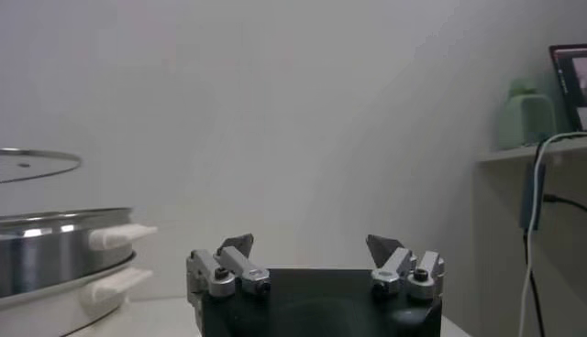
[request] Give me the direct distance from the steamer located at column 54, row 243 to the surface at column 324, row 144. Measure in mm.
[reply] 555
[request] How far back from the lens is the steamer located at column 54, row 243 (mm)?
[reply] 318
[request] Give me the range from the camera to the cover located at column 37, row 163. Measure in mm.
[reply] 696
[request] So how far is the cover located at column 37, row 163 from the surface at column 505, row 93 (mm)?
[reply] 1187
